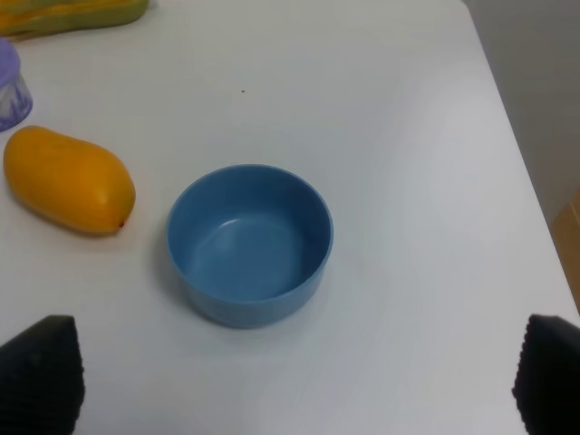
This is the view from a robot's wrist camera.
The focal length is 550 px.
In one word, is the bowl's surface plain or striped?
Plain
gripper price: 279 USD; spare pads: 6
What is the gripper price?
279 USD
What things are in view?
A blue bowl, an orange mango-like fruit, a purple object, a yellow-green object, a white table and dark gripper tips.
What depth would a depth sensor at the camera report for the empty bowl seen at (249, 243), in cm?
About 43.1 cm.
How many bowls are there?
There is one bowl.
